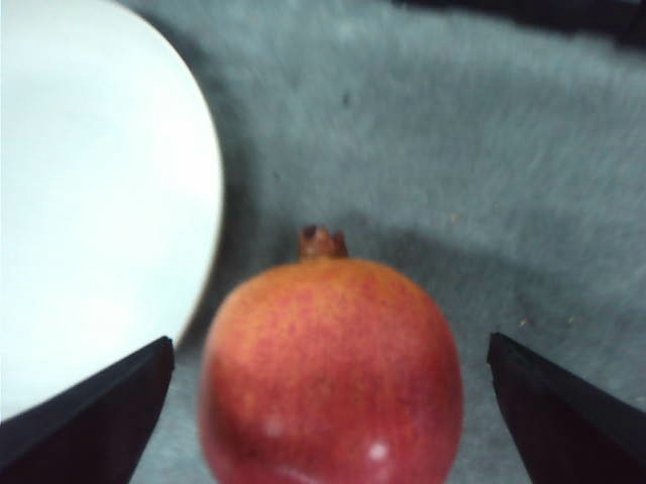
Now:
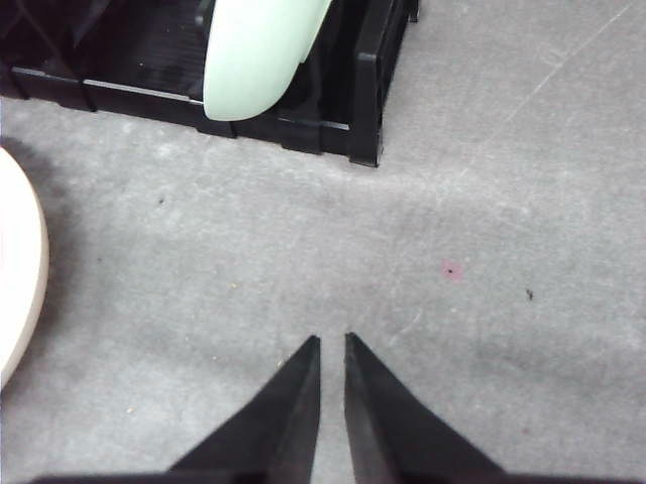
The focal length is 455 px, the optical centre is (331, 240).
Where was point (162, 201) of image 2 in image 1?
[347, 99]
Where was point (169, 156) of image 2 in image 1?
[352, 39]
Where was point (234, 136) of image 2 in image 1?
[442, 6]
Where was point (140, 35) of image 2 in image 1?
out of view
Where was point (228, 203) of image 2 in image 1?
[438, 105]
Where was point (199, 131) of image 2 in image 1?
[393, 2]
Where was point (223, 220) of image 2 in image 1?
[433, 129]
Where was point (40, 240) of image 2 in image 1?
[215, 152]
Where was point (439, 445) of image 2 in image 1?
on the gripper
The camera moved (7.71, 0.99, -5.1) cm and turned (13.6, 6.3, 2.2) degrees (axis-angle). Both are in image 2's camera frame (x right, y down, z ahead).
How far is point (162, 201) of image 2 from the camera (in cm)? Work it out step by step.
Match in image 1: (347, 99)
Lens distortion: small
Corrected for the turn = (347, 99) rotated by (-13.6, -6.3, -2.2) degrees = (294, 212)
Parallax in x = 294 − 162 = 132 px
Pixels from centre = 294 − 331 = -37 px
Depth = (focal length × move right − pixels from centre × move ahead) / parallax = (455 × 7.71 − (-37) × (-5.1)) / 132 = (3508.05 − 188.7) / 132 = 3319.35 / 132 = 25.1 cm
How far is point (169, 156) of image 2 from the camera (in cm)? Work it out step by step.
Match in image 1: (352, 39)
Lens distortion: small
Corrected for the turn = (352, 39) rotated by (-13.6, -6.3, -2.2) degrees = (297, 158)
Parallax in x = 297 − 169 = 128 px
Pixels from centre = 297 − 331 = -34 px
Depth = (focal length × move right − pixels from centre × move ahead) / parallax = (455 × 7.71 − (-34) × (-5.1)) / 128 = (3508.05 − 173.4) / 128 = 3334.65 / 128 = 26.1 cm
